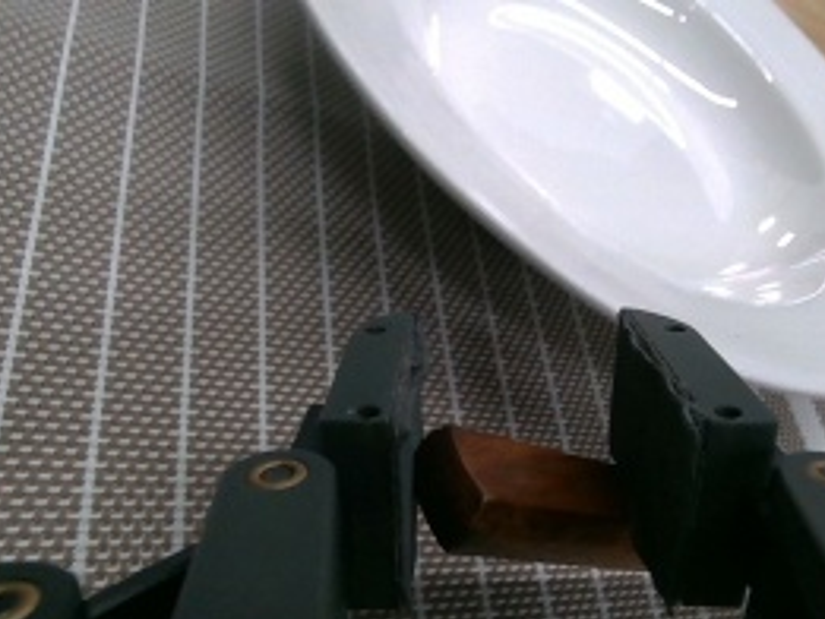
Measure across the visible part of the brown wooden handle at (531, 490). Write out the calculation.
True size ~ 1.6 cm
Edges: (523, 561), (536, 448)
Size in the image = sqrt((536 - 523)**2 + (561 - 448)**2) = 114 px
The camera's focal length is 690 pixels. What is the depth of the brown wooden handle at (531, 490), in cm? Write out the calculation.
Distance from the camera = focal length * true size / size in the image = 690 * 1.6 / 114 = 9.7 cm
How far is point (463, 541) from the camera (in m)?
0.090
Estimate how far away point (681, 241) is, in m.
0.199
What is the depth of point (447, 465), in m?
0.094
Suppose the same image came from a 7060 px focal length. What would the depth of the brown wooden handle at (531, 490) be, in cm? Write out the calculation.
Distance from the camera = focal length * true size / size in the image = 7060 * 1.6 / 114 = 99.1 cm
